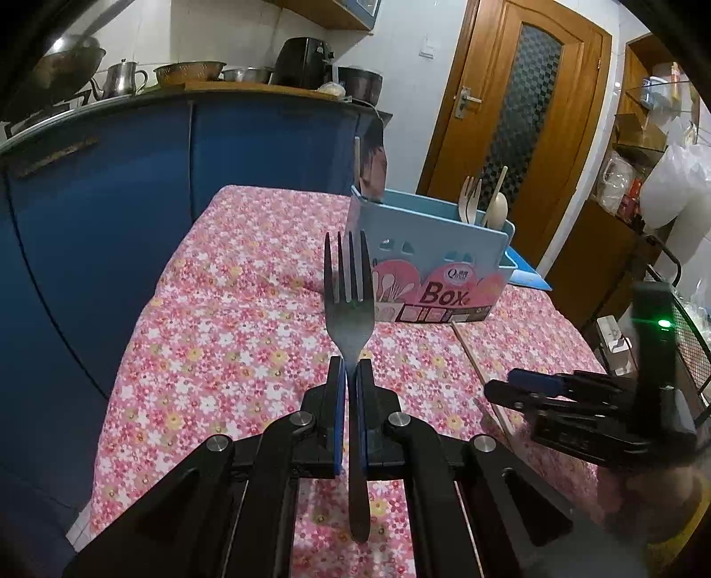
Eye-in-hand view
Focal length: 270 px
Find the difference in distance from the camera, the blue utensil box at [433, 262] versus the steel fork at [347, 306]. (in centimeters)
9.3cm
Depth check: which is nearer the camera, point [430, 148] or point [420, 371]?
Point [420, 371]
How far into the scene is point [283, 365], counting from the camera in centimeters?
20.0cm
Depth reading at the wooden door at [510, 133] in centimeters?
105.7cm
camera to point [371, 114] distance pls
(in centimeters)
110.1cm
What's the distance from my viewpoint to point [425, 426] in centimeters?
7.6cm
